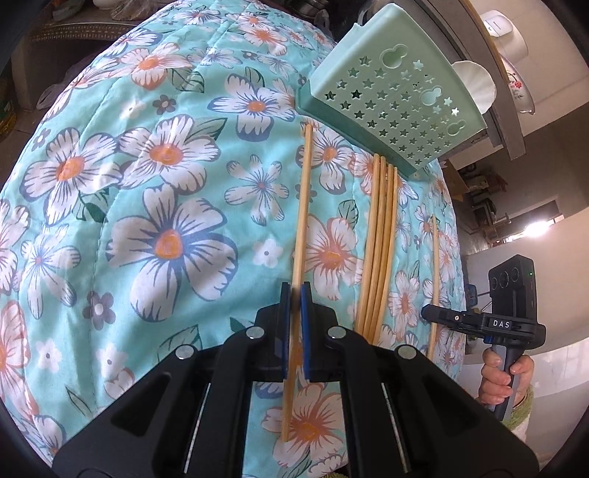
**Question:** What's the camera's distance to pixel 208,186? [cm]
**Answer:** About 12.4 cm from the camera.

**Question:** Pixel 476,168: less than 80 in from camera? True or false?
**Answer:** false

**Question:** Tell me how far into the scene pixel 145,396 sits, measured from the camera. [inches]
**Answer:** 1.7 in or so.

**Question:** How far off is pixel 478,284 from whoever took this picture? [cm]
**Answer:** I'd estimate 189.4 cm.

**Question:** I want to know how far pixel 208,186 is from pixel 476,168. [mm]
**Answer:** Just about 4992 mm.

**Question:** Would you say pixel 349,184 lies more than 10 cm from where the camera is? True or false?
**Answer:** true

